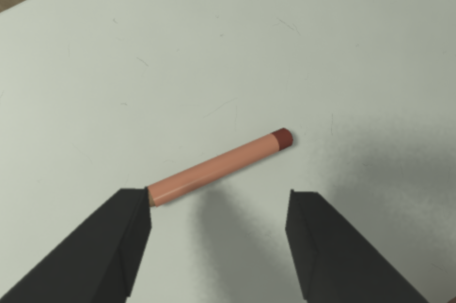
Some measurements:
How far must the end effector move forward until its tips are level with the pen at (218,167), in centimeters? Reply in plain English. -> The remaining forward travel before the fingers are even with the pen at (218,167) is 4.0cm.
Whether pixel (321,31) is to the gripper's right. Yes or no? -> yes
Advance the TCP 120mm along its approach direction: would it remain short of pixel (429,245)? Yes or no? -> no
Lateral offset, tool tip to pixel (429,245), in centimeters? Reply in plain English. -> The side-to-side move that centers the gripper on pixel (429,245) is 13.4cm right.
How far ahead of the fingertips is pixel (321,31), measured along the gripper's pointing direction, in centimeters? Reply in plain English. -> To be level with pixel (321,31), the gripper must still advance 10.2cm.
